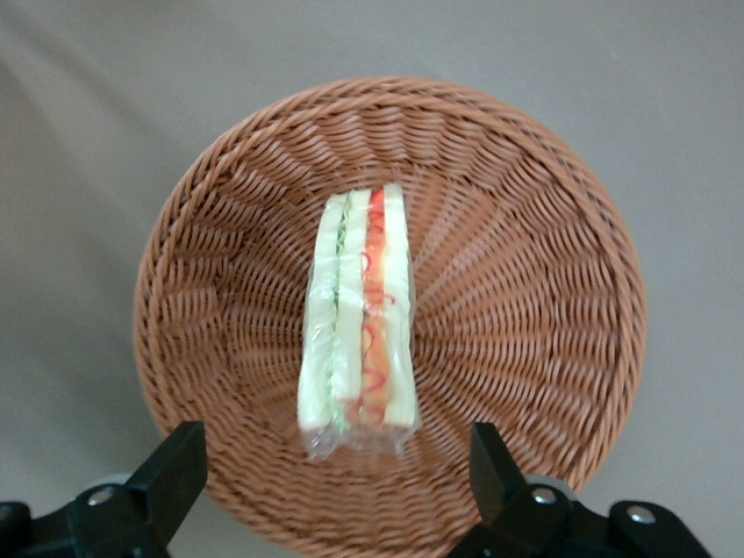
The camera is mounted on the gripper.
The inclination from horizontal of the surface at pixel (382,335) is 51 degrees.
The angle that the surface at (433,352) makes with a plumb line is 85 degrees.
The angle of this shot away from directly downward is 11 degrees.
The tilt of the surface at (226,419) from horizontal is 63 degrees.
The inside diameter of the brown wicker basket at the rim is 27.0 cm.
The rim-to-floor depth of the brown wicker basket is 4.4 cm.
